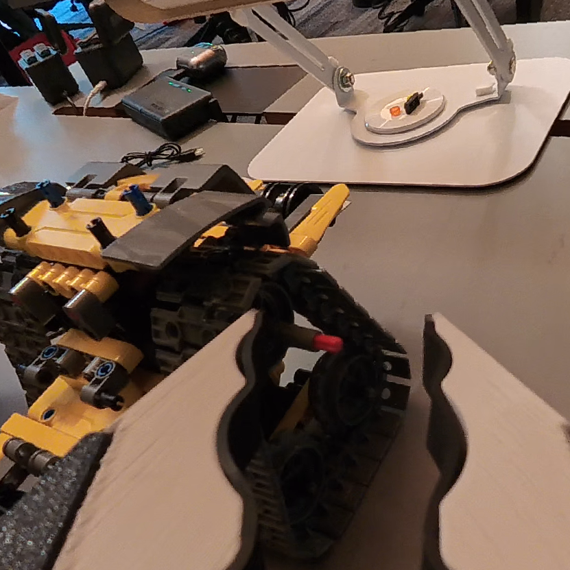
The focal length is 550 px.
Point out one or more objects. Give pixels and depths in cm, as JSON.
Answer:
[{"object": "white book stand", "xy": [413, 133], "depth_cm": 40.8}, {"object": "black charger", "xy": [168, 108], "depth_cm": 58.5}, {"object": "red-tipped axle", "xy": [325, 341], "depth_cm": 16.0}]

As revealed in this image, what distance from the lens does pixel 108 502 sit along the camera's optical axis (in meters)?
0.080

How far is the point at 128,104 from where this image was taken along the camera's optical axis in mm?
644

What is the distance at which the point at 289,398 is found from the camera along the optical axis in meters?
0.181

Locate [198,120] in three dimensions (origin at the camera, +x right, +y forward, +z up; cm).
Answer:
(-7.7, 58.4, 15.2)

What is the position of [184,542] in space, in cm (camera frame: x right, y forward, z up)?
(-1.3, 7.2, -3.5)

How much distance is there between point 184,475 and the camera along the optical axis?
8.4 centimetres

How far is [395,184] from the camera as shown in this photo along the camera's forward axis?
0.376 metres

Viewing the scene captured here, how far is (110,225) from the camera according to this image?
18.3 centimetres

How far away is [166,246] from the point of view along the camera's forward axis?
0.480ft

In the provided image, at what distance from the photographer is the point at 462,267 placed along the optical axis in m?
0.296
